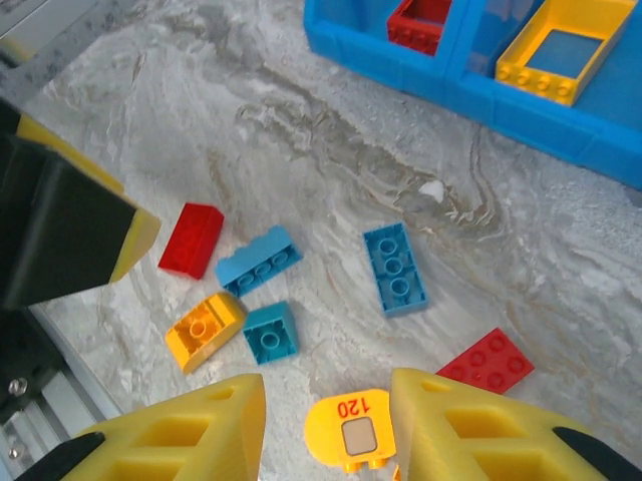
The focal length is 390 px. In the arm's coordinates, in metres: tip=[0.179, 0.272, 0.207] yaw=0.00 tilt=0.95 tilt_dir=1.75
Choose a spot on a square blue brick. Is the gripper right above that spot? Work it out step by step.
Square blue brick: pixel (268, 330)
Where the gripper would land: (396, 426)
Error right in the image ≈ -0.082 m
Error up in the image ≈ 0.064 m
Image right, in the arm's axes = (cos(yaw), sin(yaw)) = (cos(0.00), sin(0.00)) = (1.000, 0.000)
Image up, in the arm's axes = (-sin(yaw), cos(yaw)) = (0.000, 1.000)
Move = error right · image right + error up · image up = -0.082 · (1.000, 0.000) + 0.064 · (0.000, 1.000) = (-0.082, 0.064) m
New position = tip + move = (0.179, 0.272) + (-0.082, 0.064) = (0.097, 0.336) m
Length of the move = √((-0.082)² + 0.064²) = 0.104 m
Lined up (within 0.02 m)? 0.104 ≥ 0.02, so no
